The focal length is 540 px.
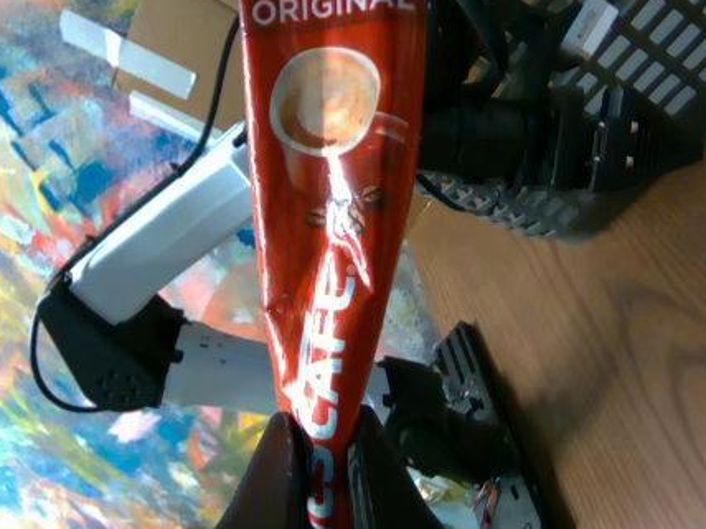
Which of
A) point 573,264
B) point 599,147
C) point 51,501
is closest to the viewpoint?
point 599,147

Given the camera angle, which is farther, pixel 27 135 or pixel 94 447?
pixel 94 447

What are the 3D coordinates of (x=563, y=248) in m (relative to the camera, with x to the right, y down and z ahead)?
(0.242, -0.019, 0.638)

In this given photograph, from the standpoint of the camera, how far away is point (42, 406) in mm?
1265

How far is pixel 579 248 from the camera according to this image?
2.011 feet

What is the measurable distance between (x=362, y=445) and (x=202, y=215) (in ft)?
0.986

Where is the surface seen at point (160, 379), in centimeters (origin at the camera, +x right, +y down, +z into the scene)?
(-15.3, 9.2, 41.5)

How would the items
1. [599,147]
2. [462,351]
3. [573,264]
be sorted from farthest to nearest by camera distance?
1. [462,351]
2. [573,264]
3. [599,147]

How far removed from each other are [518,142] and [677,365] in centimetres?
24.4

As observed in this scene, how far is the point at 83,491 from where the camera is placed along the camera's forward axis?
1.445m

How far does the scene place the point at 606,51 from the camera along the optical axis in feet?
1.519

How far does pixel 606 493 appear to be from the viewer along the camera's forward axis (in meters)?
0.458

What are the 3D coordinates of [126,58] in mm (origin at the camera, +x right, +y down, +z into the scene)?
(-378, -344, 859)

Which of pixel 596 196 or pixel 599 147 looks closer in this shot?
pixel 599 147

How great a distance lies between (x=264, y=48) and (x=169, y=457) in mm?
1492

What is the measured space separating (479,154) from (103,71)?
764mm

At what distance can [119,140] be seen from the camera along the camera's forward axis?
0.933m

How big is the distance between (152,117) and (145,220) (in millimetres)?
636

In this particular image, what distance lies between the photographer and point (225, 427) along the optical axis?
1345 millimetres

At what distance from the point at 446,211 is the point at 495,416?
44.6cm

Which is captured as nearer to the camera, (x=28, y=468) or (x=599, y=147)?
(x=599, y=147)

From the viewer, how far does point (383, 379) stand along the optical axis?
19.76 inches

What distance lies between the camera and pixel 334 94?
76 mm
